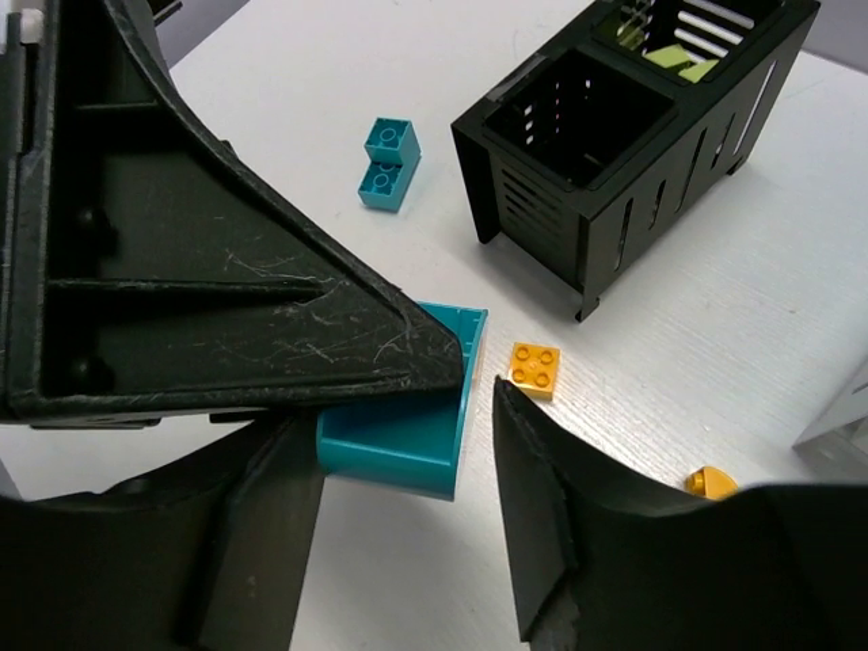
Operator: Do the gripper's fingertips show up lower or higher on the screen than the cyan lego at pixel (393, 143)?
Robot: The gripper's fingertips are lower in the picture.
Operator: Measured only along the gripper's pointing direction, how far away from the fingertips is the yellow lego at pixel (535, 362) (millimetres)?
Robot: About 131 millimetres, forward only.
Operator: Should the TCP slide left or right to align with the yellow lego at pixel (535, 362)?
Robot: The yellow lego at pixel (535, 362)? right.
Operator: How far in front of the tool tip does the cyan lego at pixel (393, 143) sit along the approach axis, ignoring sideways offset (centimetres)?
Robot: 31.9 centimetres along the approach axis.
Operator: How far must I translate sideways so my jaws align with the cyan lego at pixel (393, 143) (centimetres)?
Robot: 3.0 centimetres left, more or less.
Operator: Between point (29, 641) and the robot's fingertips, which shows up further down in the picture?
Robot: In the picture, point (29, 641) appears further down.
